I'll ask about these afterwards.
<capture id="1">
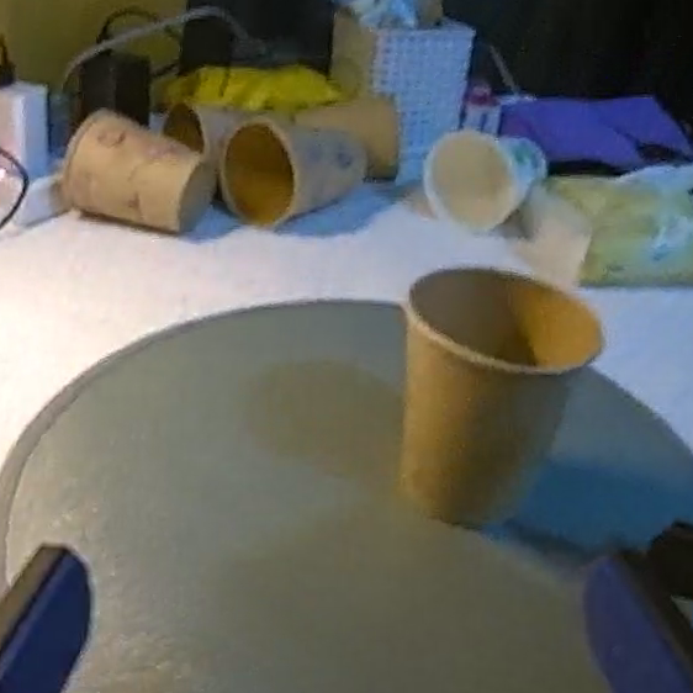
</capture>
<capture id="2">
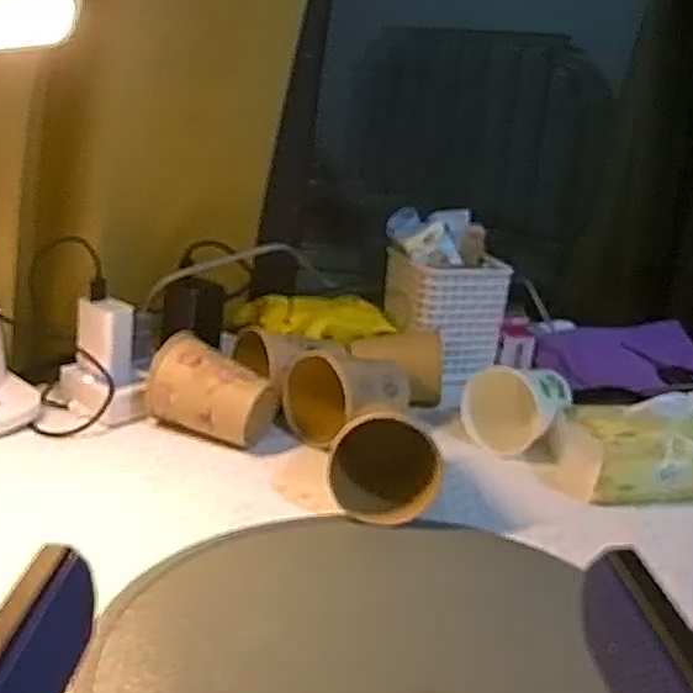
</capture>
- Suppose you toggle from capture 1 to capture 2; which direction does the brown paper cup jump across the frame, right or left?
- left
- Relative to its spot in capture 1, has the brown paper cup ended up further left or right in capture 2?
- left
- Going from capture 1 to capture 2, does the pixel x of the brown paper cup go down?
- yes
